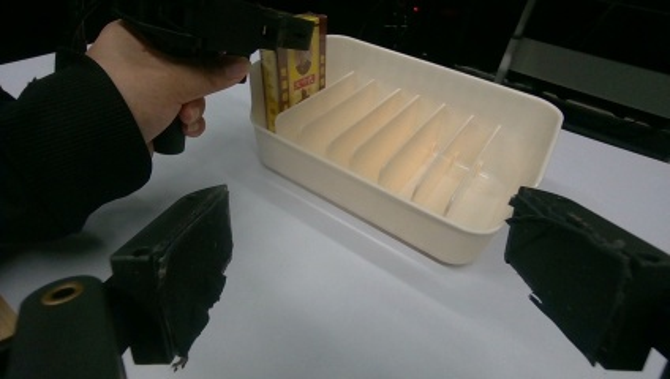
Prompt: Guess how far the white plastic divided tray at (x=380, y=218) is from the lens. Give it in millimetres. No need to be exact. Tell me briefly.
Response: From the lens, the white plastic divided tray at (x=380, y=218) is about 272 millimetres away.

